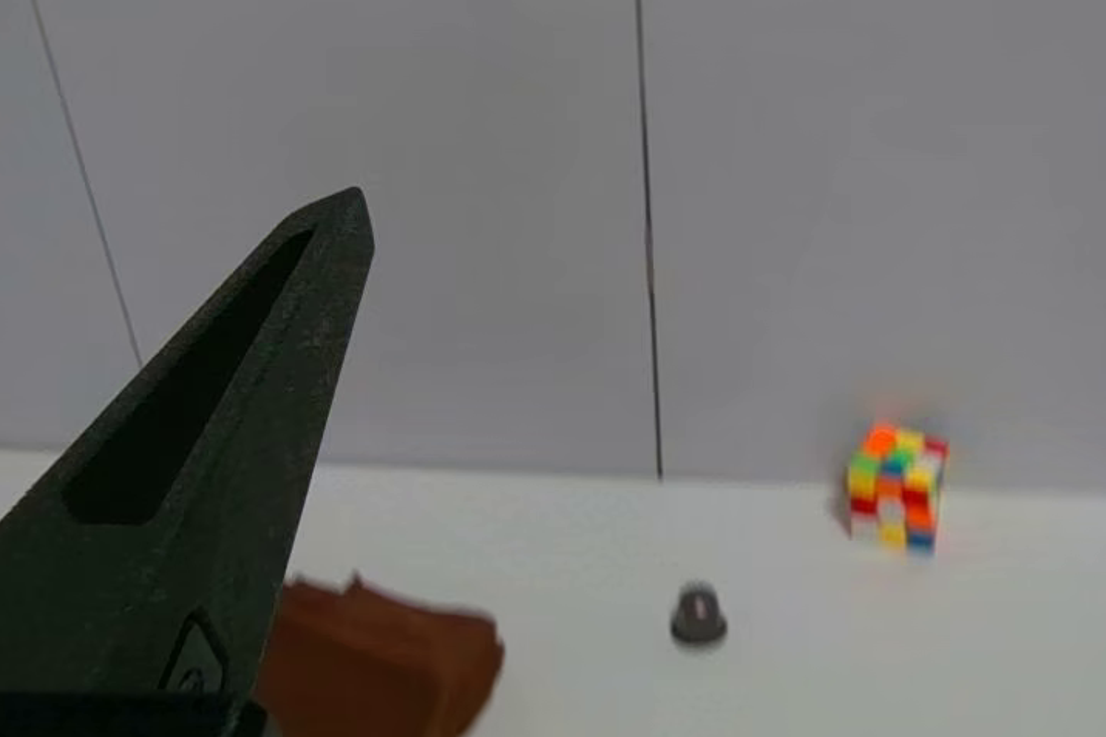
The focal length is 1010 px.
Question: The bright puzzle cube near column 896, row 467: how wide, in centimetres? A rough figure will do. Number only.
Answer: 6

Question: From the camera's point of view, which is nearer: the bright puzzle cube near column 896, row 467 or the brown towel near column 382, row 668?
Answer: brown towel

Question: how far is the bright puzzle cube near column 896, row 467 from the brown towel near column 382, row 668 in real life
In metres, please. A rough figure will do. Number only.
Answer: 0.35

